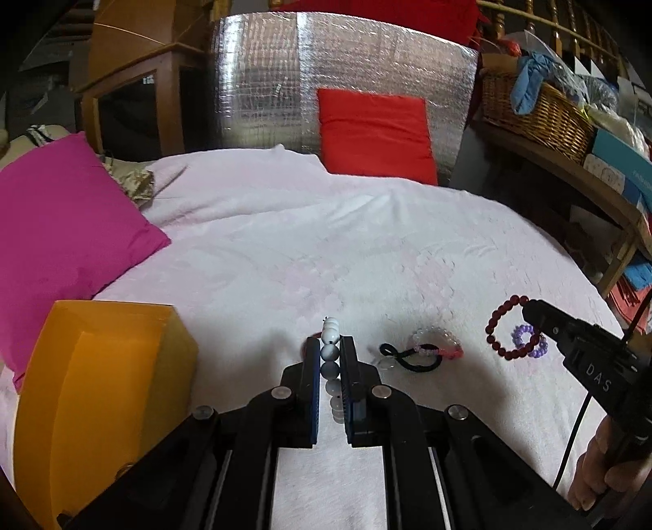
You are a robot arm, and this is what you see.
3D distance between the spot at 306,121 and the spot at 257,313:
32.4 inches
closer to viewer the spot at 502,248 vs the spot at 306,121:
the spot at 502,248
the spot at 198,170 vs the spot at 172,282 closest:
the spot at 172,282
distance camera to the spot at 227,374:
8.2 inches
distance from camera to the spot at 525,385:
7.8 inches
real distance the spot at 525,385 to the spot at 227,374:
12.6 inches
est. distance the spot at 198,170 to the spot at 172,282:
11.8 inches
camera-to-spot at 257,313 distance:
10.6 inches
